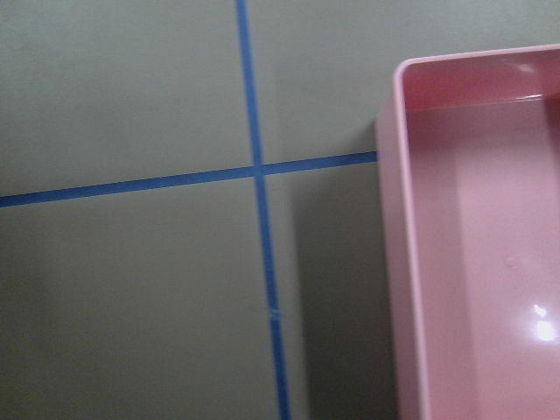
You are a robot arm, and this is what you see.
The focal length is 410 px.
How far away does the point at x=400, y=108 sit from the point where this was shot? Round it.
~28 cm
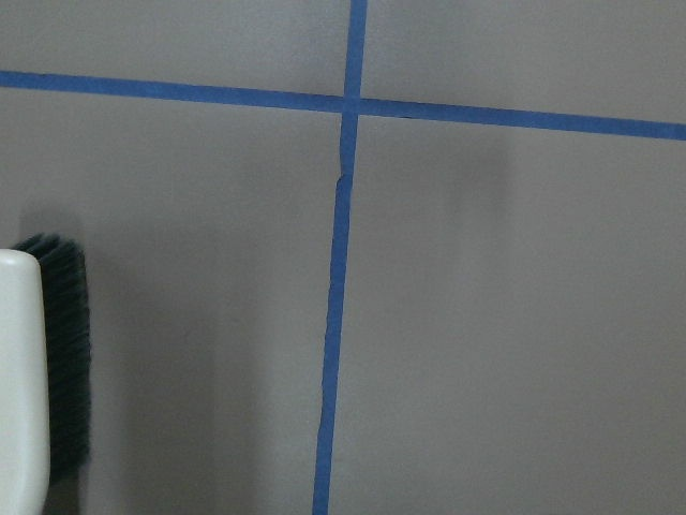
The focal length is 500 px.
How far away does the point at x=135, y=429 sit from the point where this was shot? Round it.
~32 cm
